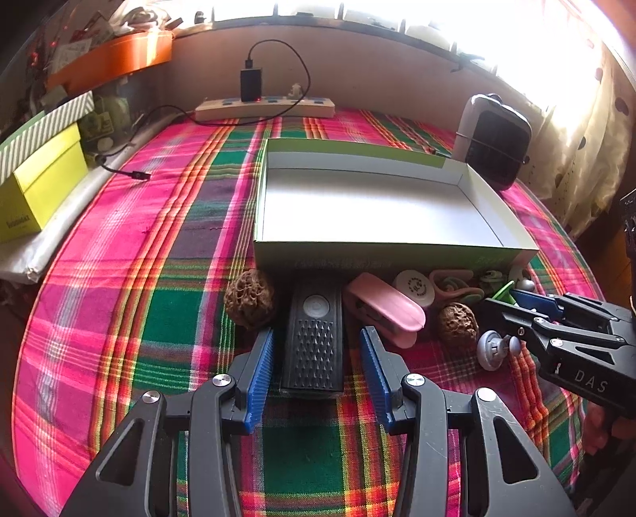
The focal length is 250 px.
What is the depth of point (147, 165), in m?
0.232
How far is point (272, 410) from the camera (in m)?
0.102
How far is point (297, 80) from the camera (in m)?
0.405
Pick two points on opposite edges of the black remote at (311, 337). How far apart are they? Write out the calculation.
Real span ≈ 2.6 cm
Opposite edges: (286, 337), (342, 337)
Apparent span = 342 - 286 = 56 px
